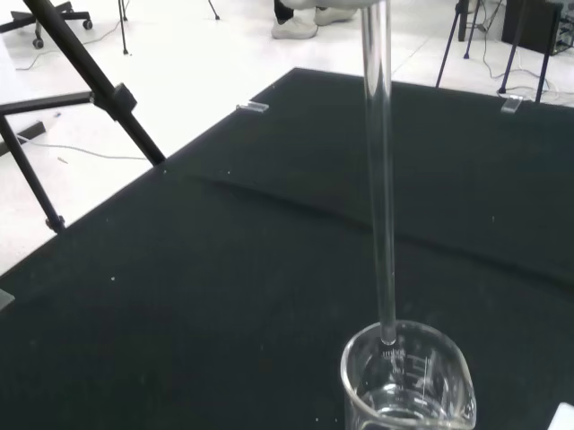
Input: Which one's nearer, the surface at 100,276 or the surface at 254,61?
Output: the surface at 100,276
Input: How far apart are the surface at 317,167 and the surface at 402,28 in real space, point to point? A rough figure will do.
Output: approx. 9 feet
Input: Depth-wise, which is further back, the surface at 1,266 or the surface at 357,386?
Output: the surface at 1,266
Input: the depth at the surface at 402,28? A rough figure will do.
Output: approx. 10 feet
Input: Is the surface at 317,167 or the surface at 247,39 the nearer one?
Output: the surface at 317,167
